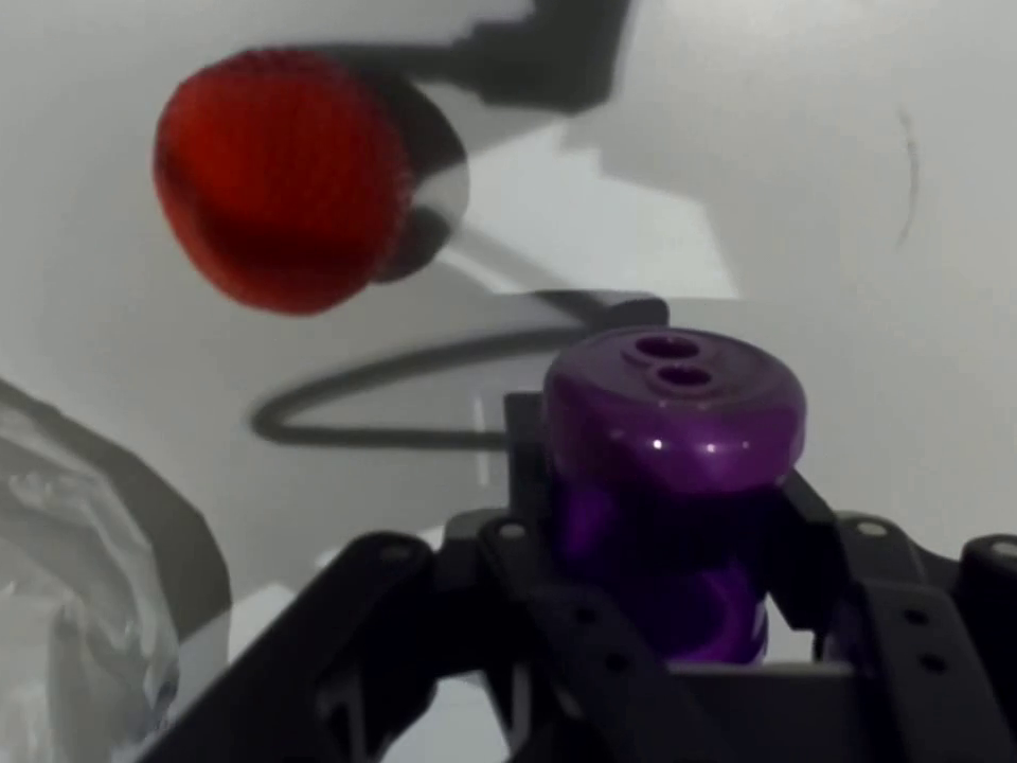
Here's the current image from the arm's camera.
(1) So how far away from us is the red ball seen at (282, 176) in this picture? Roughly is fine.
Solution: 5 inches, roughly.
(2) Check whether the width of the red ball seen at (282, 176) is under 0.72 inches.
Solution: No.
